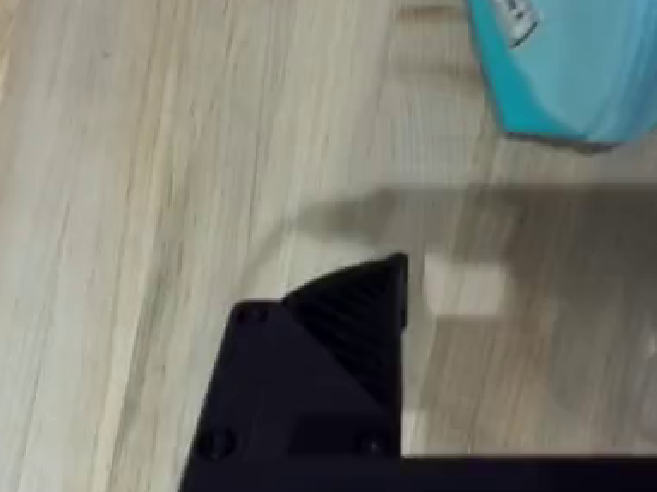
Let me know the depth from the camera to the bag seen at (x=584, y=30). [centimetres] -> 18.2 centimetres.
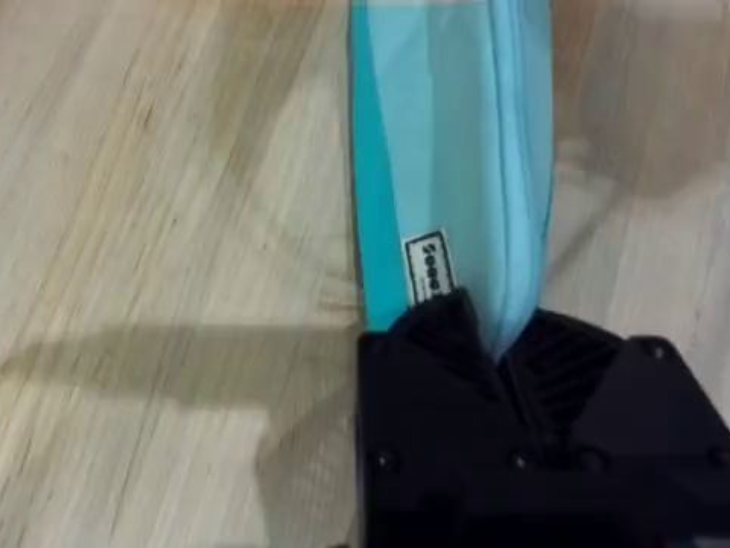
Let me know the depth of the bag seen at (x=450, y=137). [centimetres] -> 19.9 centimetres.
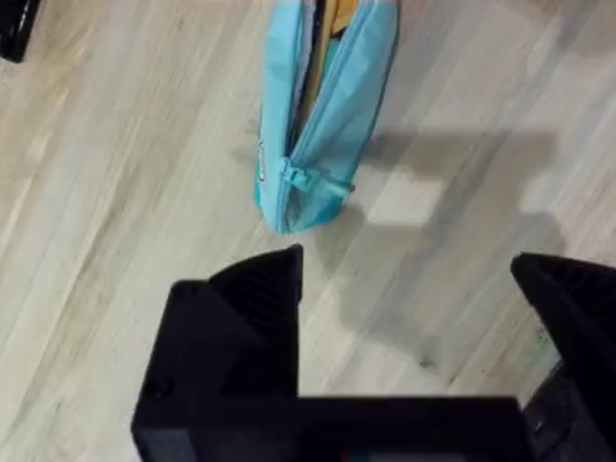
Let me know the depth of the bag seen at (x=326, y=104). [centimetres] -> 33.9 centimetres.
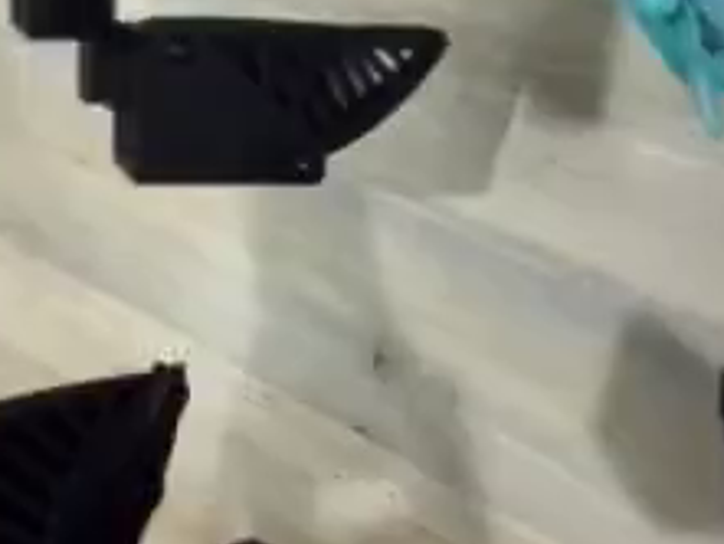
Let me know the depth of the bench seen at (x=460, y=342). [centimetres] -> 42.2 centimetres.
